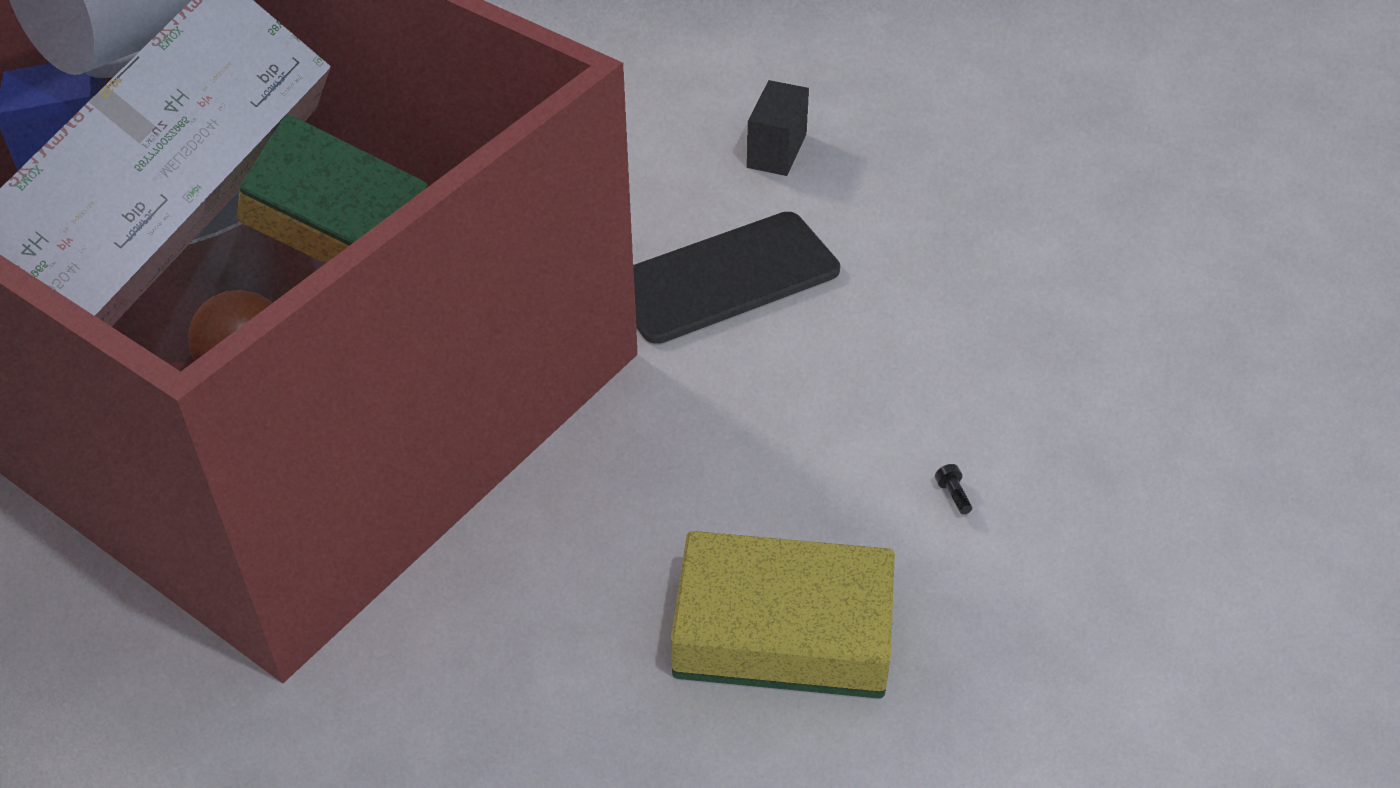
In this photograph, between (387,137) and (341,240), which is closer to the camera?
(341,240)

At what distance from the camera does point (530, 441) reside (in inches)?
36.03

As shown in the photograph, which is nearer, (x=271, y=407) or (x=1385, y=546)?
(x=271, y=407)

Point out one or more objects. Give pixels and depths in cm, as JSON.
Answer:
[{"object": "sponge", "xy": [320, 190], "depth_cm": 84.1}]

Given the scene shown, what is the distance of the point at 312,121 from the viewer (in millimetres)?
1026

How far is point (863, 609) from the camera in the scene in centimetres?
80.2

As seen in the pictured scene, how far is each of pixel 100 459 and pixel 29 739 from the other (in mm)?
152

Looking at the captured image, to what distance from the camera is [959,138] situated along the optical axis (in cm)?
112.4

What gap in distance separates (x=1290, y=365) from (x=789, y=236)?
32.9 centimetres

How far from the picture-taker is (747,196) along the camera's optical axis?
1.081 meters

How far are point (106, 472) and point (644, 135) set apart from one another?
0.490 m

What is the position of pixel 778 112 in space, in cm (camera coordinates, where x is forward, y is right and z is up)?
(107.8, 5.4, 19.5)

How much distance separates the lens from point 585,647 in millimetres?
830

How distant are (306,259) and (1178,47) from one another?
0.680 metres

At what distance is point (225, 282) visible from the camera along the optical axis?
0.935 m

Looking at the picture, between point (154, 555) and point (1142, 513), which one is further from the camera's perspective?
point (1142, 513)

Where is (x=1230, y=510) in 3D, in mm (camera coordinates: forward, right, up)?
(891, 304, -67)

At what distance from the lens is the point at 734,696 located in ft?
2.653
